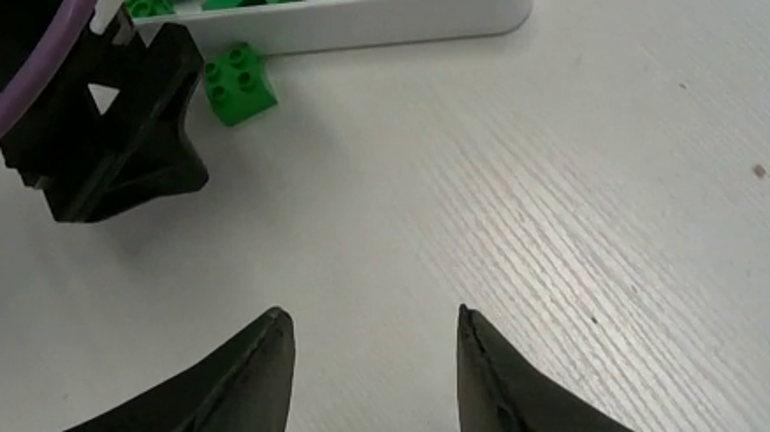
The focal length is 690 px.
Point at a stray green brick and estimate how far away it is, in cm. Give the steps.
Position in the image: (239, 93)
Opposite edges: (221, 55), (252, 117)
Apparent size = sqrt((252 - 221)^2 + (117 - 55)^2) = 69 px
True size ≈ 3.7 cm
Depth = focal length * true size / apparent size = 690 * 3.7 / 69 = 37.0 cm
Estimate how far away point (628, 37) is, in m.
0.351
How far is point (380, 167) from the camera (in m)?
0.361
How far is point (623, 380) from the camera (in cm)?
31.0
